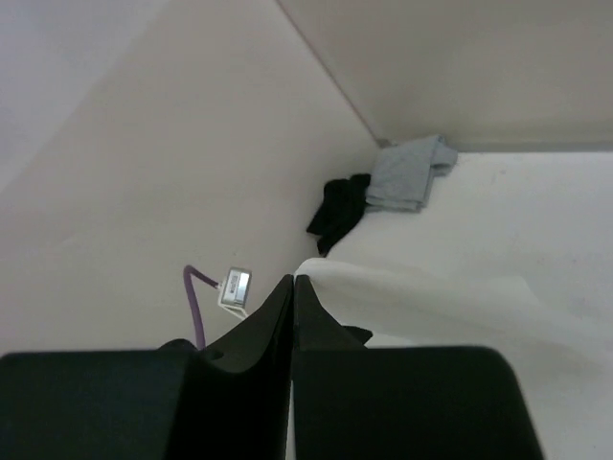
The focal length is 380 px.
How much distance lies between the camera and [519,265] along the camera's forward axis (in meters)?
0.568

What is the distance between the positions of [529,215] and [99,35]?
735 millimetres

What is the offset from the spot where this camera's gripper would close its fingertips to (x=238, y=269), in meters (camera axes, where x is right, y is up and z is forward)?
(-0.070, -0.020, 0.260)

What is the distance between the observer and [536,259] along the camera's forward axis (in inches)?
21.92

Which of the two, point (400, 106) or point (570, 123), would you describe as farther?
point (400, 106)

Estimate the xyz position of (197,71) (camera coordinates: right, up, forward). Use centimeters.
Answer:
(-20.2, 29.6, 68.4)

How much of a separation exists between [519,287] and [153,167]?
627 mm

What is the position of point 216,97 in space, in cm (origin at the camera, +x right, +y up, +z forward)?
(-17.4, 25.9, 71.5)

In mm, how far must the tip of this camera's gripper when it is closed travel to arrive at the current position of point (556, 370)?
474

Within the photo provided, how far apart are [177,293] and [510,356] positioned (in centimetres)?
57.5

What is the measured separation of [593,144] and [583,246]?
0.631 feet

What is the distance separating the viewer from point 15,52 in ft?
1.689

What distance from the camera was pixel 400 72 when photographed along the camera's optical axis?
2.394 ft

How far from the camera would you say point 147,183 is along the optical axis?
2.170ft

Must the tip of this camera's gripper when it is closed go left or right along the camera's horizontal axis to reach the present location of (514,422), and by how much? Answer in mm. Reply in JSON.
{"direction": "right", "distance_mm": 21}

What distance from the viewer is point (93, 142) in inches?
23.49

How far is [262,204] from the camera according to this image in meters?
0.820

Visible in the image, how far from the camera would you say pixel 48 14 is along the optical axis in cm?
53.3

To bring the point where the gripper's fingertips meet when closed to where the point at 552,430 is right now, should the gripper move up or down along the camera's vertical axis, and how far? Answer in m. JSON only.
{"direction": "down", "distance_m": 0.213}

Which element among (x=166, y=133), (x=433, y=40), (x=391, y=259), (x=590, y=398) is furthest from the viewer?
(x=391, y=259)

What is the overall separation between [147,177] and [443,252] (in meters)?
0.540

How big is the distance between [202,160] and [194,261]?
0.644ft

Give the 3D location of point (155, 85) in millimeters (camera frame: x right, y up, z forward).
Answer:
(-262, 253, 642)

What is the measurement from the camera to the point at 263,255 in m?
0.843

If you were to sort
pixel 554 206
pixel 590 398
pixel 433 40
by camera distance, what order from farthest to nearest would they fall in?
pixel 433 40 → pixel 554 206 → pixel 590 398

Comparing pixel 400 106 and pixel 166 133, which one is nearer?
pixel 166 133
